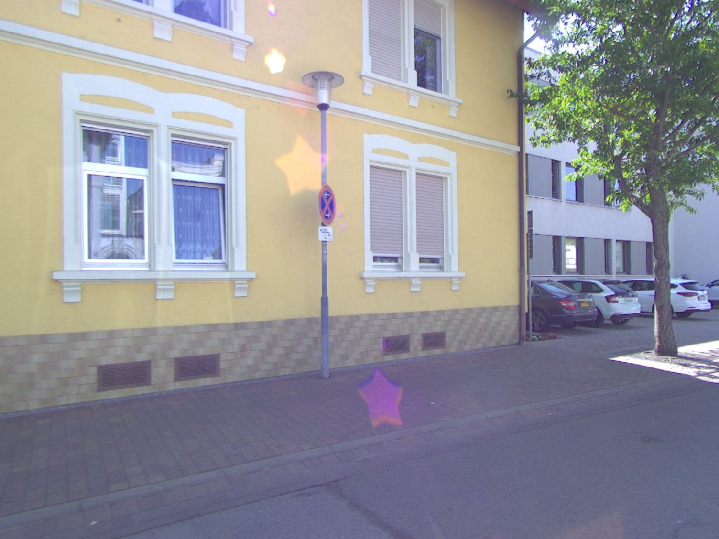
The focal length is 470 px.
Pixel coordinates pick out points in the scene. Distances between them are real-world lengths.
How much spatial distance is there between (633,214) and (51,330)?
26.8m

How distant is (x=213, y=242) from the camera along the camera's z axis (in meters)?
7.25

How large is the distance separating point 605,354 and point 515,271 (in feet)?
8.87

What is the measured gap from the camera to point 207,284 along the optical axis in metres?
6.65

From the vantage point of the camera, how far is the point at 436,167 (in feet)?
30.6

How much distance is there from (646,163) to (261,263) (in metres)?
7.85

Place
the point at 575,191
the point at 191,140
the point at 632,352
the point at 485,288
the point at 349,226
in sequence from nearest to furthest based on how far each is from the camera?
the point at 191,140 → the point at 349,226 → the point at 632,352 → the point at 485,288 → the point at 575,191

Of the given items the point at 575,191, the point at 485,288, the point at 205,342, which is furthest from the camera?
the point at 575,191

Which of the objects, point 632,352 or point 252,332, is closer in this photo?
point 252,332

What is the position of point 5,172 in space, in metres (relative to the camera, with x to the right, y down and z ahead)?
(-4.00, -1.05, 5.33)

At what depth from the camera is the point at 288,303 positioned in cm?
732

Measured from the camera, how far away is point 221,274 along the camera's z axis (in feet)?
22.2

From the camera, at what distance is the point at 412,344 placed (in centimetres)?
878

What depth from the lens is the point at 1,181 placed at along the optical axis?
531 centimetres

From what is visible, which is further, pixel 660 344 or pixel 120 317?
pixel 660 344

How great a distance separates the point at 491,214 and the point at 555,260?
1284 cm

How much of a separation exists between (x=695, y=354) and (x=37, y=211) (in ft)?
34.7

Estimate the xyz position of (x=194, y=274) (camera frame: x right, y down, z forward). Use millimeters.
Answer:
(-2284, 65, 6527)

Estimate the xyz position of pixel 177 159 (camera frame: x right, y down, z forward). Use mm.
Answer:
(-2647, -1537, 6867)

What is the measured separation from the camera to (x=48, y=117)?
5576 millimetres

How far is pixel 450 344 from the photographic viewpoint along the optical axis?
9.26 m

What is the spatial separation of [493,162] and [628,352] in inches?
179
